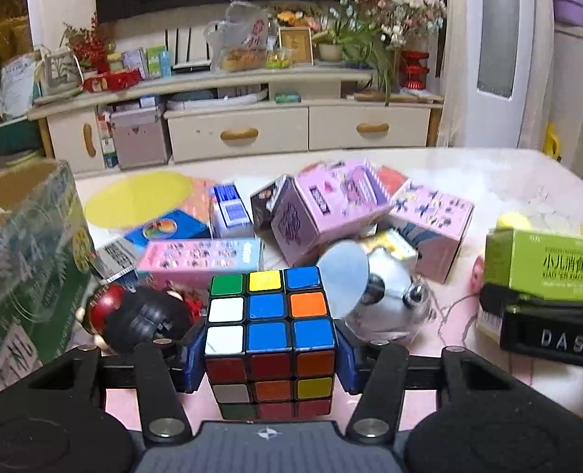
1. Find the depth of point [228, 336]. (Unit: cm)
Maybe 12.0 cm.
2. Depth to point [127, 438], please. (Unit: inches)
Maybe 2.0 in.
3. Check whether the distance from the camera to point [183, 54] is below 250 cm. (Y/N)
Y
